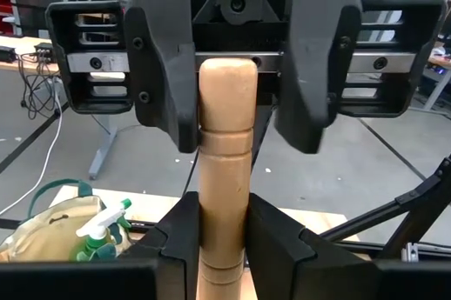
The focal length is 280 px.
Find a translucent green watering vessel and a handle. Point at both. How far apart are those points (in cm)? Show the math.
Translucent green watering vessel: at (92, 243), depth ≈ 43.2 cm
Handle: at (225, 165), depth ≈ 8.5 cm
Difference across the image ≈ 21.1 cm
Depth difference = 43.2 − 8.5 = 34.7 cm
Total distance = √(difference across the image² + depth difference²) = √(21.1² + 34.7²) = 40.6 cm
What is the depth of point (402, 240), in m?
0.56
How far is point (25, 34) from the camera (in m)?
2.66
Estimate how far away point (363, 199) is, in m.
2.28
